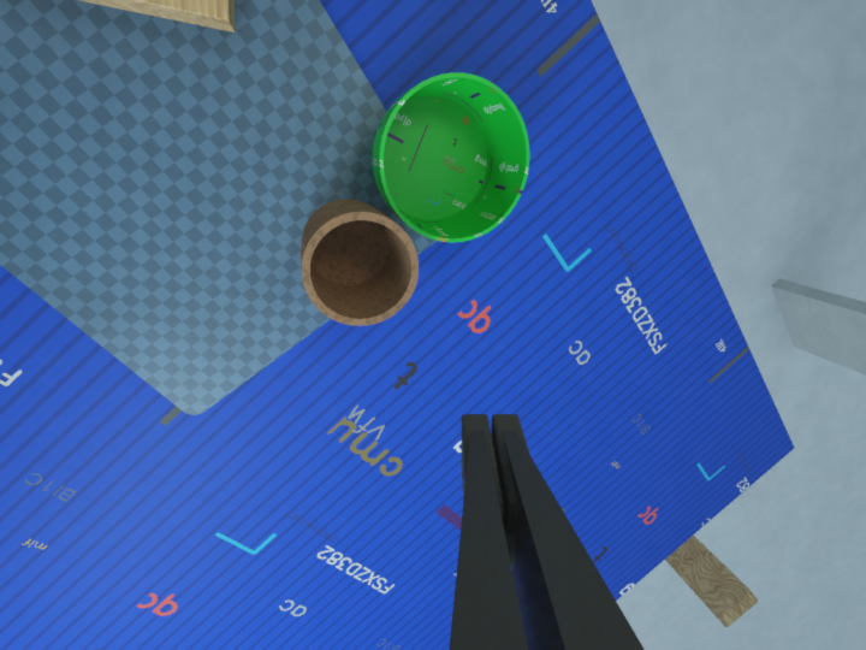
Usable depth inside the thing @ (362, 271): 7.3 cm
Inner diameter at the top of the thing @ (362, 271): 6.1 cm
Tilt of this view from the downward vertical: 27 deg
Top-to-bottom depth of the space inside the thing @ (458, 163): 5.4 cm
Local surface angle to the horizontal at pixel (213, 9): 1 deg
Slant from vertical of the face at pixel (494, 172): 8 deg
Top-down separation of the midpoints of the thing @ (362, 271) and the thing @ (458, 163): 8.9 cm
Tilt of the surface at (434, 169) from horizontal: 0 deg
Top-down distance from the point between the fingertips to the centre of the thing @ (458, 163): 8.2 cm
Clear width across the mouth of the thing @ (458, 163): 9.3 cm
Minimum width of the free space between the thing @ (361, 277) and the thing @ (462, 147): 0.4 cm
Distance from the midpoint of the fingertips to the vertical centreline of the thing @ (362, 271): 0.8 cm
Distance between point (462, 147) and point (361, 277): 12.3 cm
